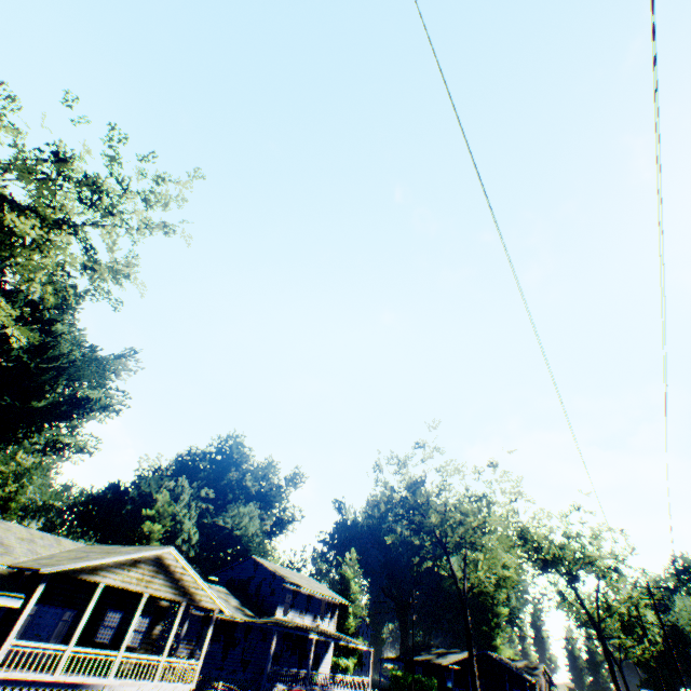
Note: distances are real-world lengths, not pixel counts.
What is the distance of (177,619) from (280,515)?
3719cm

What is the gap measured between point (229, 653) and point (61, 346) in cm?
3571

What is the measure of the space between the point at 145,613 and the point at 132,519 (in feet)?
104

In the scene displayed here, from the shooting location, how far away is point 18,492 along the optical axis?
6028 centimetres

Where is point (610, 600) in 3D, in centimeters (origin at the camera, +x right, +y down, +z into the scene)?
(3817, 3677, 4975)

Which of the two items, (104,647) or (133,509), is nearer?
(104,647)

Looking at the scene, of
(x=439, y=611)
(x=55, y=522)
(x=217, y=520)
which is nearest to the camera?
(x=217, y=520)

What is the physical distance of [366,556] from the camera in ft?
256

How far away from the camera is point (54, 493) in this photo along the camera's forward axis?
223 feet

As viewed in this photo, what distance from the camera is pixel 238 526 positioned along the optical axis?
47375 mm

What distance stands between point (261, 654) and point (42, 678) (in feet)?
72.8

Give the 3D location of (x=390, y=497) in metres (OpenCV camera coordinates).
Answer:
(4.87, 16.49, 37.56)

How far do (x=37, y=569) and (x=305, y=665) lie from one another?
30.8 meters

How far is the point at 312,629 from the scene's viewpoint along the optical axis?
3247 centimetres

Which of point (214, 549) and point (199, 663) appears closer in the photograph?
point (199, 663)

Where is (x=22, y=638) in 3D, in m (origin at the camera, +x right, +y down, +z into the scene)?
(-15.97, 14.48, 17.06)

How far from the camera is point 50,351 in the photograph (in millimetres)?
42344

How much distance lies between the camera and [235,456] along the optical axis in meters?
59.4

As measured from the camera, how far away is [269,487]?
188 ft

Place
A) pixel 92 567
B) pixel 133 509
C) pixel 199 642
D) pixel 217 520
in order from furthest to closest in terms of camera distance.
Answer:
pixel 217 520
pixel 133 509
pixel 199 642
pixel 92 567

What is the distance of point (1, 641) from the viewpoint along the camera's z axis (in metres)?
16.5

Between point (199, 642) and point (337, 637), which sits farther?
point (337, 637)

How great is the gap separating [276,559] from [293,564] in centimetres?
361
